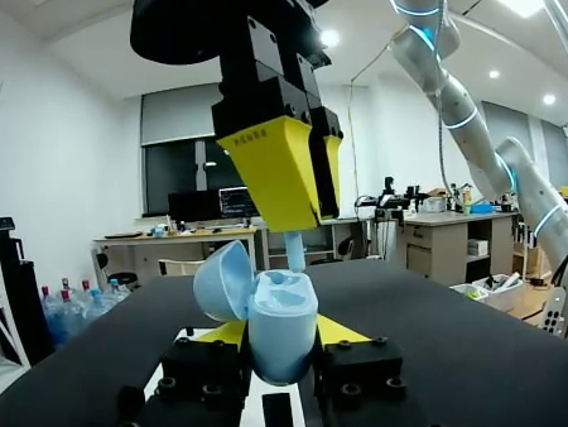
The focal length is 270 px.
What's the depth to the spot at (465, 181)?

The camera is separated from the spot at (465, 181) by 2.90 m.

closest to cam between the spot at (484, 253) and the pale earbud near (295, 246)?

The nearer to the camera, of the spot at (484, 253) and the pale earbud near (295, 246), is the pale earbud near (295, 246).

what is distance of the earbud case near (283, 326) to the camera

As far as I can tell, the earbud case near (283, 326) is 0.08 m from the camera.

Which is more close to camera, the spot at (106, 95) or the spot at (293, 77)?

Of the spot at (293, 77) and the spot at (106, 95), the one nearer the lens is the spot at (293, 77).

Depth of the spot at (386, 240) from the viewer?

The spot at (386, 240) is at a depth of 2.48 m.

